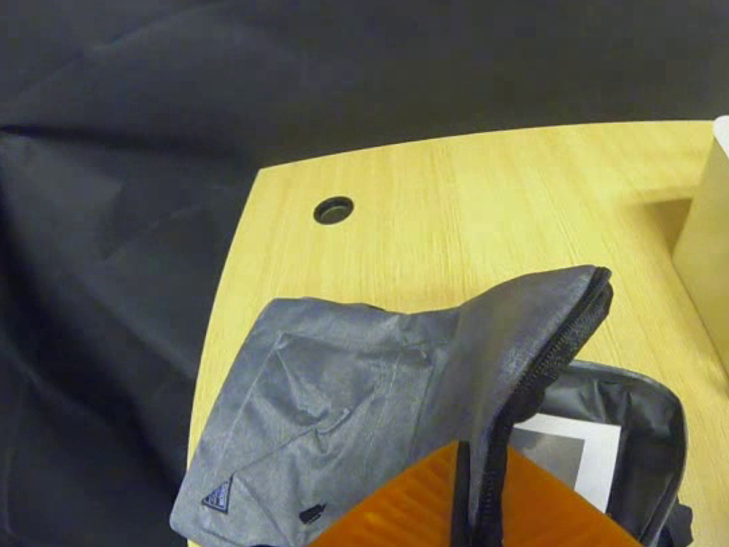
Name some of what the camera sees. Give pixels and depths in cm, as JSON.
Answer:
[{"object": "bench", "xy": [472, 210], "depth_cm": 53.2}, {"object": "schoolbag", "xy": [364, 399], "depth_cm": 37.3}]

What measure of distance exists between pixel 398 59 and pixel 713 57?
50.2 centimetres

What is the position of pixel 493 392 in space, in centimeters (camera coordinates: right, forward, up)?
(3.9, 12.5, -4.3)

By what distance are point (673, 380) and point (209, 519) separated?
465 millimetres

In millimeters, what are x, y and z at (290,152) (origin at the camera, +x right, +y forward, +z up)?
(-128, 674, 219)

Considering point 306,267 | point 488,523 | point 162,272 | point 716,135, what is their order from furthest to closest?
point 162,272, point 306,267, point 716,135, point 488,523

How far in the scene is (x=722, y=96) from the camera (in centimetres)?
49.1

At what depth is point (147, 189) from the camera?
28.33 inches

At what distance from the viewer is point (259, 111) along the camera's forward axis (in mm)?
601

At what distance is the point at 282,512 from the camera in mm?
316

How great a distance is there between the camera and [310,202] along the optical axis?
0.626 m

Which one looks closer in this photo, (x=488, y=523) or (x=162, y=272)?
(x=488, y=523)

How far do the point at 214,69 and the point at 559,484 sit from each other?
0.646 meters

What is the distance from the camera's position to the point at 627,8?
0.398 m

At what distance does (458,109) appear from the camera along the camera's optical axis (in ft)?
1.952

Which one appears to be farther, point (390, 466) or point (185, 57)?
point (185, 57)

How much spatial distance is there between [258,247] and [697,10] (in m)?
0.753

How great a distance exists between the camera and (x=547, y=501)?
9.1cm
